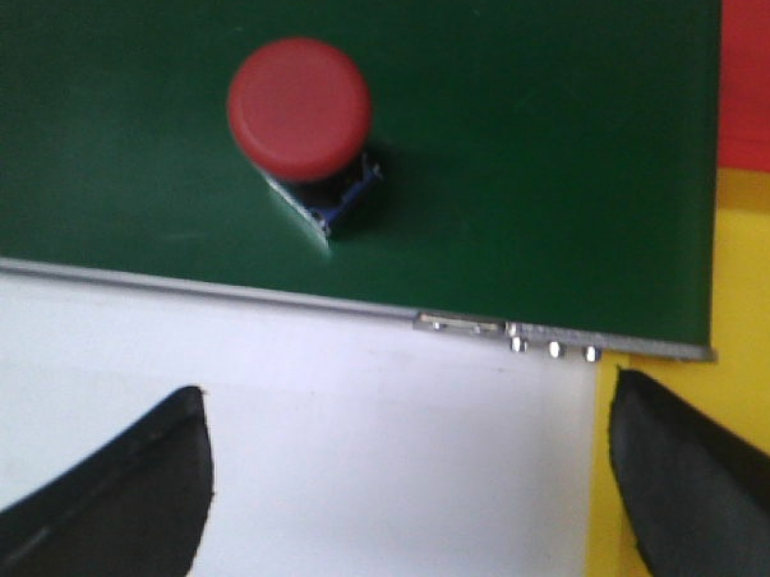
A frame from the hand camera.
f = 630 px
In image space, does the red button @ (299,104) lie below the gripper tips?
No.
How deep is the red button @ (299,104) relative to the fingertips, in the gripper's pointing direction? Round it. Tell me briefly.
It's 7 cm.
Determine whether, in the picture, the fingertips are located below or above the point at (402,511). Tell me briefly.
In the picture, the fingertips are above the point at (402,511).
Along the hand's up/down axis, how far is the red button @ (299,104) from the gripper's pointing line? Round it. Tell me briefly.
Roughly 5 cm up.
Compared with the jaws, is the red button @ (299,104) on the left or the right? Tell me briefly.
Looks like left.
